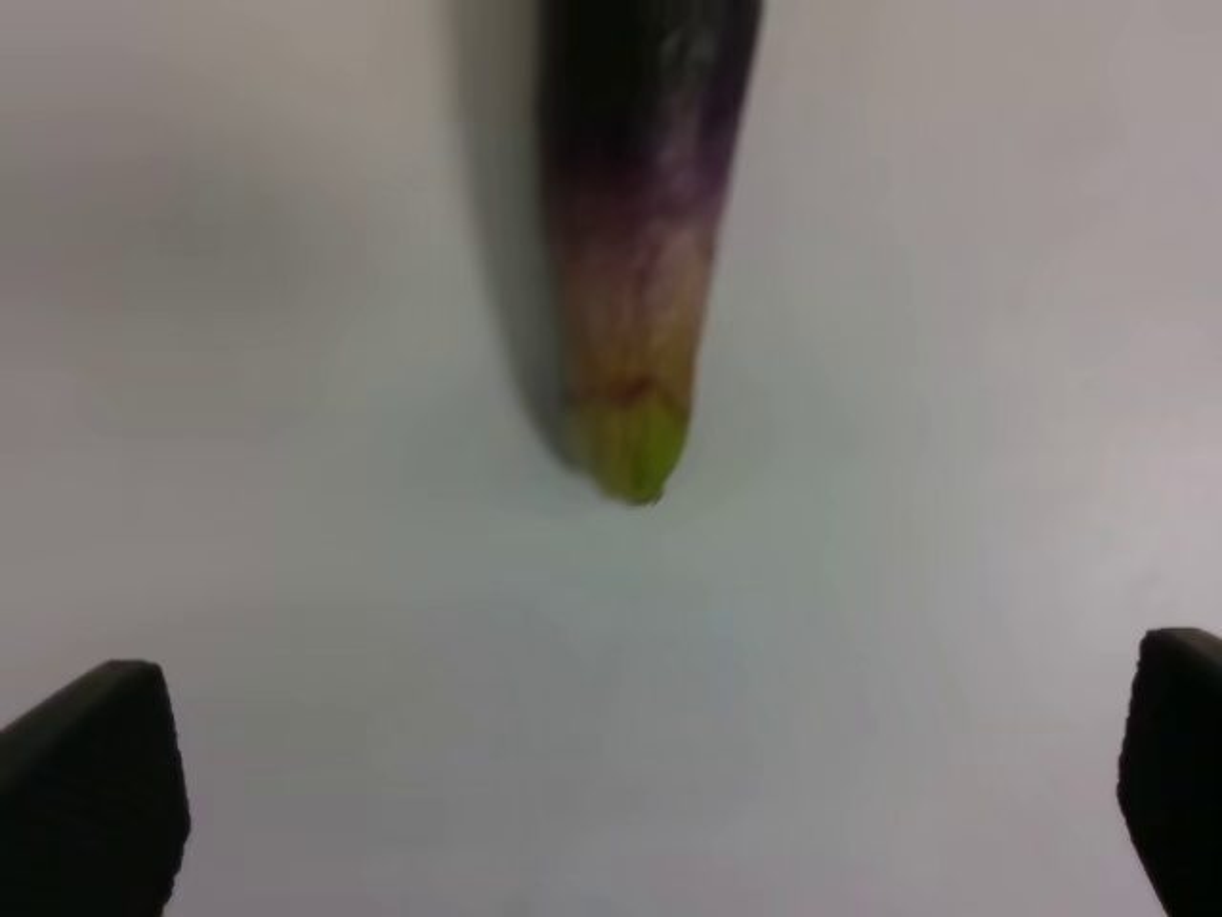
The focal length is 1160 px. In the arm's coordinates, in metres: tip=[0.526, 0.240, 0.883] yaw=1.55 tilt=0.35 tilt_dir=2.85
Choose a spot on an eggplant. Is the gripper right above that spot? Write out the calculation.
Eggplant: at (646, 77)
Going straight down, the gripper lands at: (570, 542)
Error right in the image: about 0.014 m
Error up in the image: about 0.089 m
Image right, in the arm's axes = (cos(yaw), sin(yaw)) = (cos(1.55), sin(1.55)) = (0.021, 1.000)
Image up, in the arm's axes = (-sin(yaw), cos(yaw)) = (-1.000, 0.021)
Move = error right * image right + error up * image up = 0.014 * (0.021, 1.000) + 0.089 * (-1.000, 0.021) = (-0.089, 0.016) m
Target = tip + move = (0.526, 0.240) + (-0.089, 0.016) = (0.437, 0.256) m
Distance to move = sqrt((-0.089)^2 + 0.016^2) = 0.090 m
Lined up (within 0.02 m)? 0.090 >= 0.02, so no
